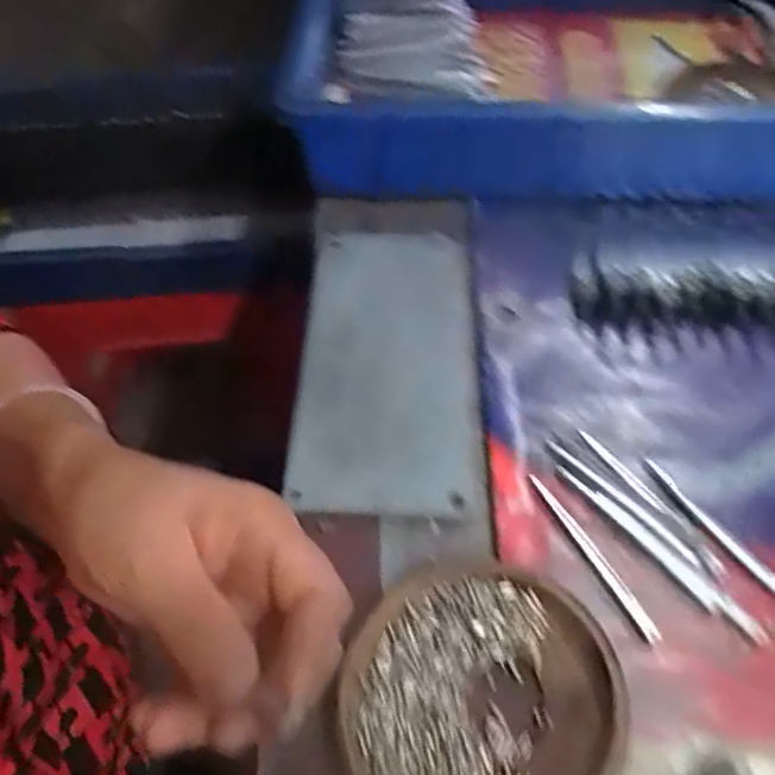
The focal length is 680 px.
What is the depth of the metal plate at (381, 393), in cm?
38.7
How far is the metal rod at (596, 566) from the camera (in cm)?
32.6
